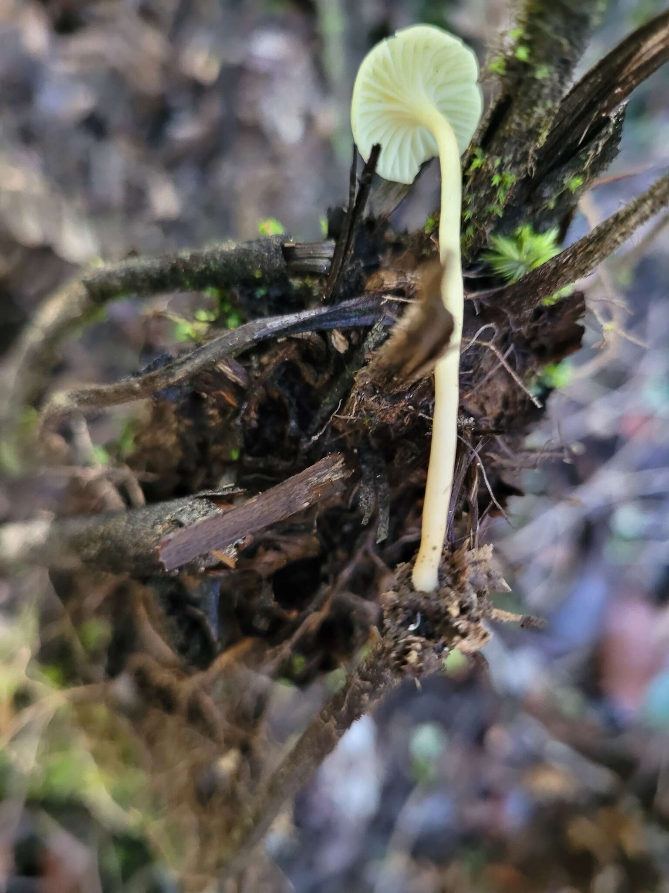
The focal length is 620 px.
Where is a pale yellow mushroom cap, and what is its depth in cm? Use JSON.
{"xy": [410, 97], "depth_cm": 7.0}
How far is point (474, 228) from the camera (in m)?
0.065
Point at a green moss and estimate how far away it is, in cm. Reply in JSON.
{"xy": [524, 255], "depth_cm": 6.7}
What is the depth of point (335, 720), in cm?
6.8
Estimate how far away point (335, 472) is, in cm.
6.8
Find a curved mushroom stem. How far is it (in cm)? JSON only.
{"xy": [444, 364], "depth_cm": 6.1}
